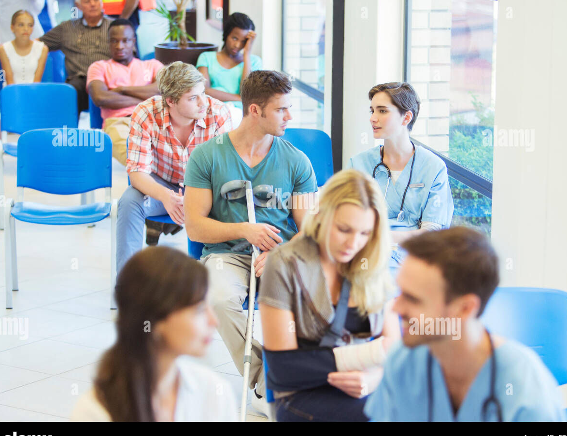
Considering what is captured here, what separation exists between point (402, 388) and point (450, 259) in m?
0.24

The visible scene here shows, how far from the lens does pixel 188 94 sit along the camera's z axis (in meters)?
3.62

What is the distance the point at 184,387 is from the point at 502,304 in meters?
1.04

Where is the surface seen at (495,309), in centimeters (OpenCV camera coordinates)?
(56, 24, 190)

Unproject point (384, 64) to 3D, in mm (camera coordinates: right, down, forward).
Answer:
(589, -893, 4231)

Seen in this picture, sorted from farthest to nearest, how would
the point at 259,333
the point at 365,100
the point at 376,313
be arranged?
the point at 365,100 → the point at 259,333 → the point at 376,313

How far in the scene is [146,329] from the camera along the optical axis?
112 cm

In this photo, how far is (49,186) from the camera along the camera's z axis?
425 cm

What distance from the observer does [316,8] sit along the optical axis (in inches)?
265

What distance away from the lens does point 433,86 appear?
413 centimetres

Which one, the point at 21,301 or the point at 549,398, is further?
the point at 21,301

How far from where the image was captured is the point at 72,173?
14.0 ft

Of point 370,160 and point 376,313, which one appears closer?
point 376,313

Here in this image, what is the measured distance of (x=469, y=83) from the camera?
3.57 m

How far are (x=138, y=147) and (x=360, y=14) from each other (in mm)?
1647

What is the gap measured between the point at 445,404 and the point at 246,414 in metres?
1.65

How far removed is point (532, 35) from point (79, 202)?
4.43 metres

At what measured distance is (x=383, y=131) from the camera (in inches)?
120

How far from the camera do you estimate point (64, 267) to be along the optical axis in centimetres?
466

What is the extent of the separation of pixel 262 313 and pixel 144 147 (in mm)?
2148

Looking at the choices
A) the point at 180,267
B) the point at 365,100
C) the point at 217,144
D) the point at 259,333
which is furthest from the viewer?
the point at 365,100

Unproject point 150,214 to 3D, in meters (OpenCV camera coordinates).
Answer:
(-0.71, -0.02, 3.90)

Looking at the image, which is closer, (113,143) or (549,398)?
(549,398)
